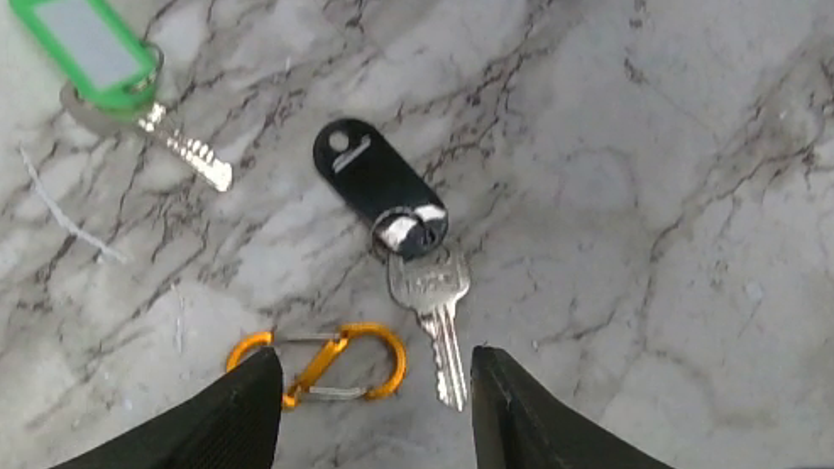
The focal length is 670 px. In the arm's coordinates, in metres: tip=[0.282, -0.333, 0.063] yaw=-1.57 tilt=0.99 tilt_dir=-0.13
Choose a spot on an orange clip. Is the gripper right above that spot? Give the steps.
Orange clip: pixel (303, 388)
Going straight down, the gripper lands at: (352, 359)
Error right in the image ≈ -0.014 m
Error up in the image ≈ -0.008 m
Image right, in the arm's axes = (cos(yaw), sin(yaw)) = (cos(-1.57), sin(-1.57)) = (0.001, -1.000)
Image up, in the arm's axes = (-sin(yaw), cos(yaw)) = (1.000, 0.001)
Move = error right × image right + error up × image up = -0.014 × (0.001, -1.000) + (-0.008) × (1.000, 0.001) = (-0.008, 0.014) m
Goal = tip + move = (0.282, -0.333) + (-0.008, 0.014) = (0.274, -0.319) m
Distance to move = √((-0.008)² + 0.014²) = 0.016 m
Lined up (within 0.02 m)? 0.016 < 0.02, so yes
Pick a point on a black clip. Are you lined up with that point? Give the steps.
Black clip: pixel (362, 168)
Going straight down, the gripper lands at: (352, 359)
Error right in the image ≈ 0.002 m
Error up in the image ≈ 0.056 m
Image right, in the arm's axes = (cos(yaw), sin(yaw)) = (cos(-1.57), sin(-1.57)) = (0.001, -1.000)
Image up, in the arm's axes = (-sin(yaw), cos(yaw)) = (1.000, 0.001)
Move = error right × image right + error up × image up = 0.002 × (0.001, -1.000) + 0.056 × (1.000, 0.001) = (0.056, -0.002) m
Goal = tip + move = (0.282, -0.333) + (0.056, -0.002) = (0.338, -0.335) m
Distance to move = √(0.056² + (-0.002)²) = 0.056 m
Lined up (within 0.02 m)? 0.056 ≥ 0.02, so no
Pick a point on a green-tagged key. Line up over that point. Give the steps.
Green-tagged key: pixel (70, 17)
Going straight down, the gripper lands at: (352, 359)
Error right in the image ≈ -0.080 m
Error up in the image ≈ 0.094 m
Image right, in the arm's axes = (cos(yaw), sin(yaw)) = (cos(-1.57), sin(-1.57)) = (0.001, -1.000)
Image up, in the arm's axes = (-sin(yaw), cos(yaw)) = (1.000, 0.001)
Move = error right × image right + error up × image up = -0.080 × (0.001, -1.000) + 0.094 × (1.000, 0.001) = (0.094, 0.080) m
Goal = tip + move = (0.282, -0.333) + (0.094, 0.080) = (0.376, -0.253) m
Distance to move = √(0.094² + 0.080²) = 0.123 m
Lined up before moving (within 0.02 m)? 0.123 ≥ 0.02, so no
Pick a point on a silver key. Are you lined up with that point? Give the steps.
Silver key: pixel (430, 283)
Going straight down, the gripper lands at: (352, 359)
Error right in the image ≈ 0.023 m
Error up in the image ≈ 0.023 m
Image right, in the arm's axes = (cos(yaw), sin(yaw)) = (cos(-1.57), sin(-1.57)) = (0.001, -1.000)
Image up, in the arm's axes = (-sin(yaw), cos(yaw)) = (1.000, 0.001)
Move = error right × image right + error up × image up = 0.023 × (0.001, -1.000) + 0.023 × (1.000, 0.001) = (0.023, -0.023) m
Goal = tip + move = (0.282, -0.333) + (0.023, -0.023) = (0.305, -0.356) m
Distance to move = √(0.023² + (-0.023)²) = 0.033 m
Lined up (within 0.02 m)? 0.033 ≥ 0.02, so no
